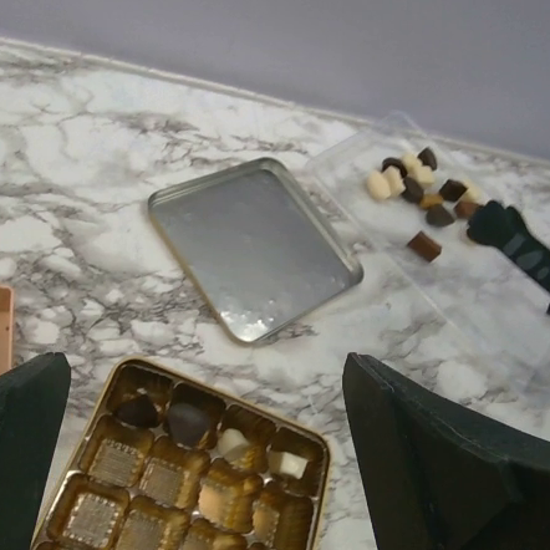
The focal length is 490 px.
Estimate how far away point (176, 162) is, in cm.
54.1
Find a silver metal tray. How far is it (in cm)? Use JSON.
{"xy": [243, 229], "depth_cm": 52.3}
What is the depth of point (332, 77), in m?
0.635
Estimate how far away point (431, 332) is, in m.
0.542
